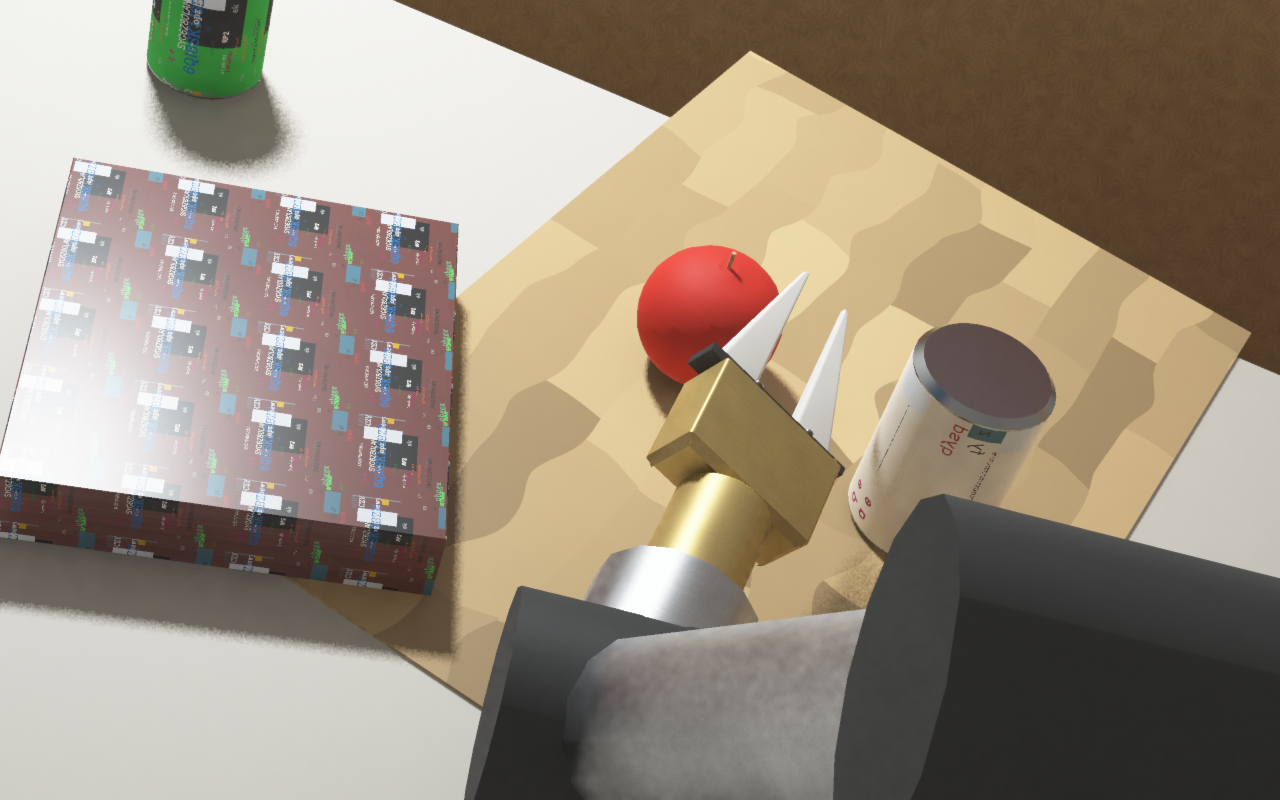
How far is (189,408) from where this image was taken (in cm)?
98.1

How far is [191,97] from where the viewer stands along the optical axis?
1.209 m

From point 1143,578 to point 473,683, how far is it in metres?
0.500

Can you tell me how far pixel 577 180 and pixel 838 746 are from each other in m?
0.717

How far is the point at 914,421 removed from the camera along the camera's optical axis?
3.390 ft

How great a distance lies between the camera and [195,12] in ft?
3.826

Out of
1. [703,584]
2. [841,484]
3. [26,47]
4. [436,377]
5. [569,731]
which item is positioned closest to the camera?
[569,731]

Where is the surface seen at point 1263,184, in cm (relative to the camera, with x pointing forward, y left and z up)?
(155.2, -45.6, 15.8)

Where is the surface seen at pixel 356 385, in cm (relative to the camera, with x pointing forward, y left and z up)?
(101.9, 13.6, 0.7)

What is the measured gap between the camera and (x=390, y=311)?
106.2 cm

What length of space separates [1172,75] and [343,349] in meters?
0.748

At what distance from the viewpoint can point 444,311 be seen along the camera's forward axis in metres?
1.072

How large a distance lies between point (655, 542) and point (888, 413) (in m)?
0.194

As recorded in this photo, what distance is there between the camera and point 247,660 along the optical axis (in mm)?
941

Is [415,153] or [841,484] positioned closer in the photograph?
[841,484]

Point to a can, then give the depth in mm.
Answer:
[952,427], 1018 mm

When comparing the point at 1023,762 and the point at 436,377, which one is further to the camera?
the point at 436,377

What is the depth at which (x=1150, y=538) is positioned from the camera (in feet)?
3.771
